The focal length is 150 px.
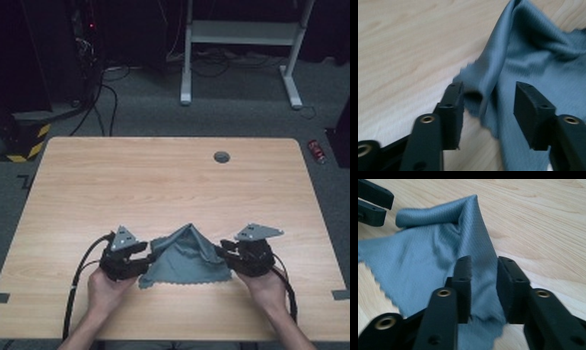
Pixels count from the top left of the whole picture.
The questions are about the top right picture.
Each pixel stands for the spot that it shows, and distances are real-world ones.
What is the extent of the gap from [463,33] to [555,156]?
0.175m

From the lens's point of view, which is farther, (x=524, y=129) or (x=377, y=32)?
(x=377, y=32)

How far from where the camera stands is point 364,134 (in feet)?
0.393

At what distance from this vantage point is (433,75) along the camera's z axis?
0.521 feet

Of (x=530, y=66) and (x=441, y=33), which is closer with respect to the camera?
(x=530, y=66)

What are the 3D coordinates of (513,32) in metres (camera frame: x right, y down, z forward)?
(0.046, -0.059, 0.171)

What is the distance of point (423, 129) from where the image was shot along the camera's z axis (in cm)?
6.2

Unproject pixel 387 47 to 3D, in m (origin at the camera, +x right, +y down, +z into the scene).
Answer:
(-0.095, -0.043, 0.174)

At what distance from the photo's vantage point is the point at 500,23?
0.134 m

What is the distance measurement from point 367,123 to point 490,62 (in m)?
0.109

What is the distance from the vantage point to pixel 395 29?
0.193 metres

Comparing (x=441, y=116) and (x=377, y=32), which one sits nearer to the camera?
(x=441, y=116)

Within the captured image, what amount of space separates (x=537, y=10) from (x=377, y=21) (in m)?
0.192

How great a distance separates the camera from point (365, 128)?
0.401ft

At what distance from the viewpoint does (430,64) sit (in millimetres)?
167

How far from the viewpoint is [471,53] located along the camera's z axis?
0.601 feet

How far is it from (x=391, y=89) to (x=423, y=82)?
0.029m
